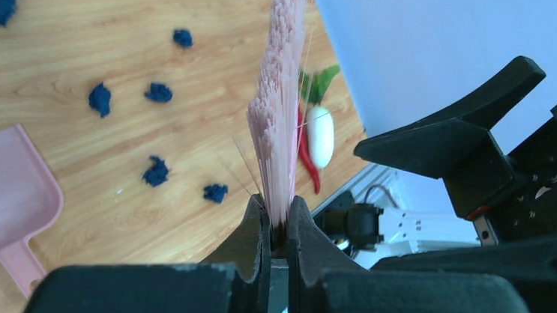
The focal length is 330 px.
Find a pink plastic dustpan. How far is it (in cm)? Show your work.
Location: (11, 195)
Opposite edges: (11, 127), (11, 275)
Apparent size = 275 − 127 = 148 px
True size ≈ 17.3 cm
Depth = focal length × true size ÷ apparent size = 330 × 17.3 ÷ 148 = 38.6 cm
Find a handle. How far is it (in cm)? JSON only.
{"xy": [18, 259], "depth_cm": 37.5}
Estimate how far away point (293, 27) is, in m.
0.127
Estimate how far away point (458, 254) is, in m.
0.158
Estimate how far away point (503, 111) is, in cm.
20.9
